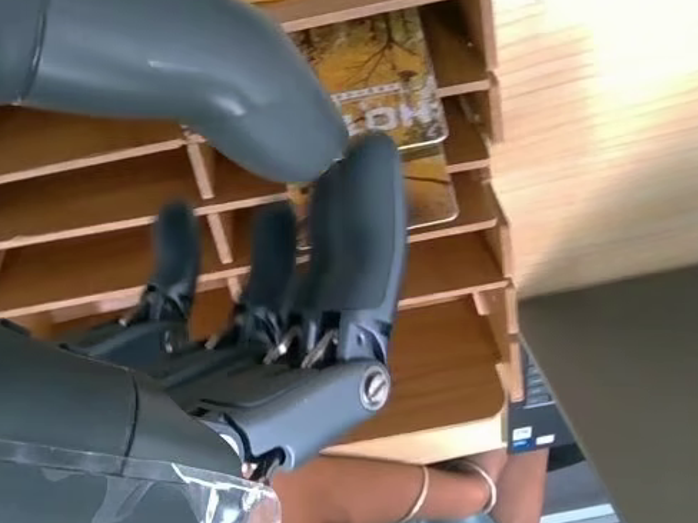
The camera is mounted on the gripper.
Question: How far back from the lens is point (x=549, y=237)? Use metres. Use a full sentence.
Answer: The camera is separated from point (x=549, y=237) by 0.381 m.

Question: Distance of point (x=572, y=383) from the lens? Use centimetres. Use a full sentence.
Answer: Along the camera's viewing axis, point (x=572, y=383) is 33.7 cm out.

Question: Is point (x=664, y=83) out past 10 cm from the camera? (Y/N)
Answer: Y

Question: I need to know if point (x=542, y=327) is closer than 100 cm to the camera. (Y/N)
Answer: Y

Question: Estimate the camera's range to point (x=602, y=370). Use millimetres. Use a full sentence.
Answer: From the lens, point (x=602, y=370) is about 341 mm away.

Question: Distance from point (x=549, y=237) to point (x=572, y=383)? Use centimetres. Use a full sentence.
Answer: A string stretched from point (x=572, y=383) to point (x=549, y=237) would measure 9.2 cm.

